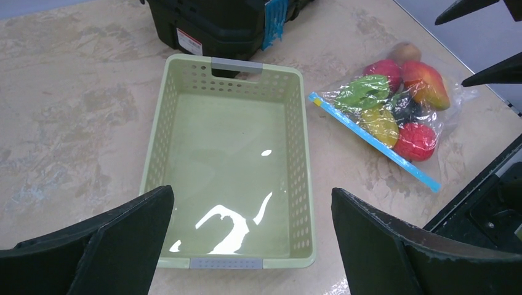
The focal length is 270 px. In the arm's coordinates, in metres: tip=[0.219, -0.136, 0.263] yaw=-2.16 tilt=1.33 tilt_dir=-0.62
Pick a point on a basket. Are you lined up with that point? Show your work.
Basket: pixel (227, 153)
Where the gripper would land, going straight down: (231, 249)
Error right in the image: about -0.016 m
Error up in the image: about 0.146 m
Image right, in the arm's axes = (cos(yaw), sin(yaw)) = (cos(-2.16), sin(-2.16)) = (-0.556, -0.831)
Image up, in the arm's axes = (-sin(yaw), cos(yaw)) = (0.831, -0.556)
Move = error right * image right + error up * image up = -0.016 * (-0.556, -0.831) + 0.146 * (0.831, -0.556) = (0.130, -0.068) m
Goal = tip + move = (0.219, -0.136) + (0.130, -0.068) = (0.349, -0.204) m
Length of the move = sqrt(0.130^2 + (-0.068)^2) = 0.147 m
Lined up (within 0.02 m)? 0.147 >= 0.02, so no
